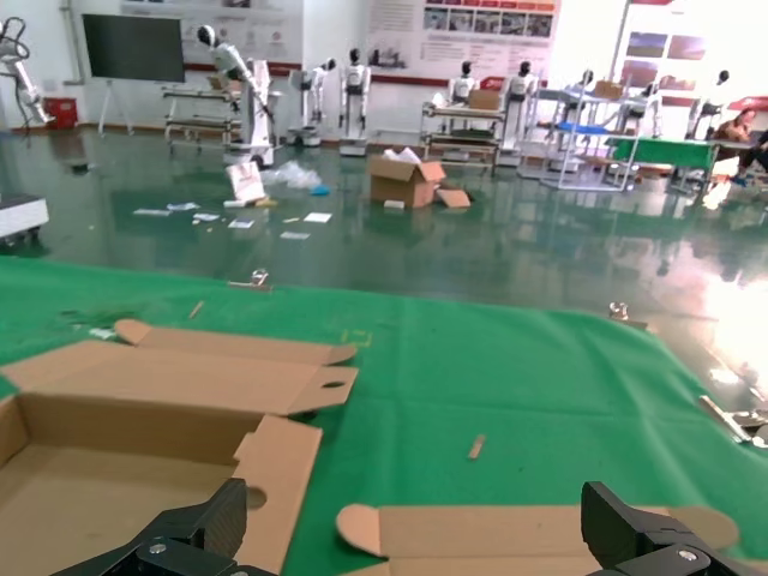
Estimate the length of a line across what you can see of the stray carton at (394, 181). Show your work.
Physical span ≈ 56.6 cm
Endpoints: (371, 179), (435, 186)
Apparent span = √((435 - 371)² + (186 - 179)²) = 64 px
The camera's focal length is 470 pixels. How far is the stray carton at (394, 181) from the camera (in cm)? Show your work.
Depth = focal length · physical span / apparent span = 470 · 56.6 / 64 = 415.7 cm
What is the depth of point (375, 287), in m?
2.69
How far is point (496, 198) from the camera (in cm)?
465.5
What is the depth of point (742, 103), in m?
4.85
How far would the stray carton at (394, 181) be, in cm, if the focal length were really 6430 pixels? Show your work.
Depth = focal length · physical span / apparent span = 6430 · 56.6 / 64 = 5686.5 cm
